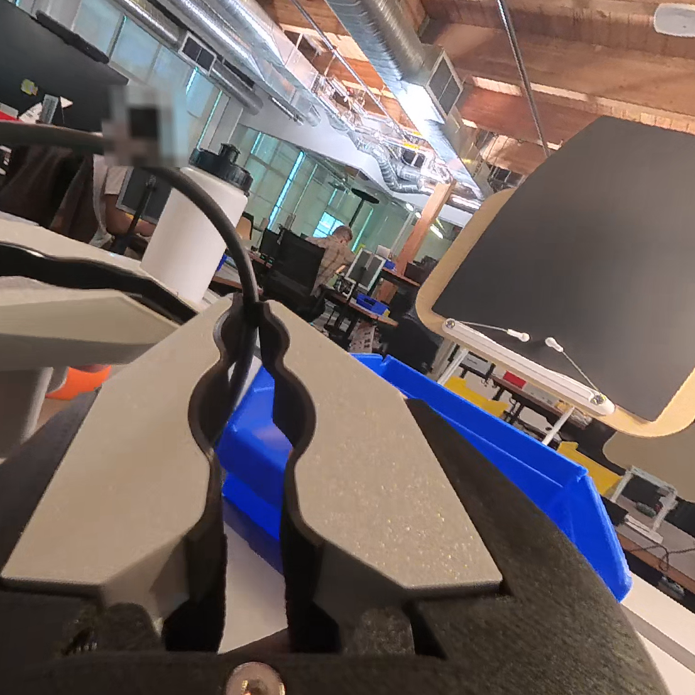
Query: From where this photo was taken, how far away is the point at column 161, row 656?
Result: Approx. 5.2 cm
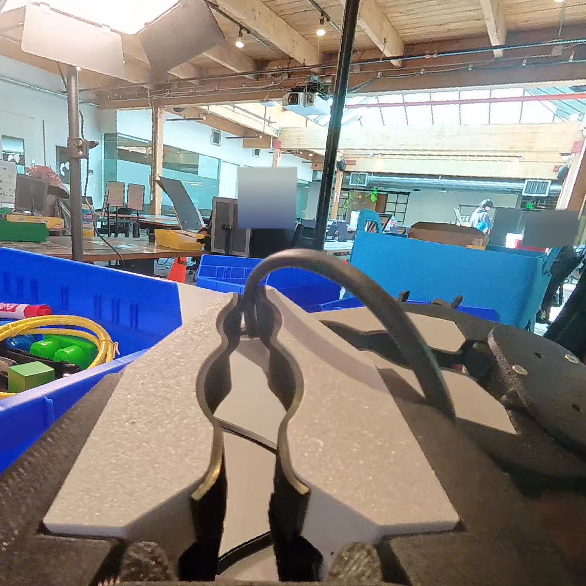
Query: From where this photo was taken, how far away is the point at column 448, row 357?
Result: Approx. 18.1 cm
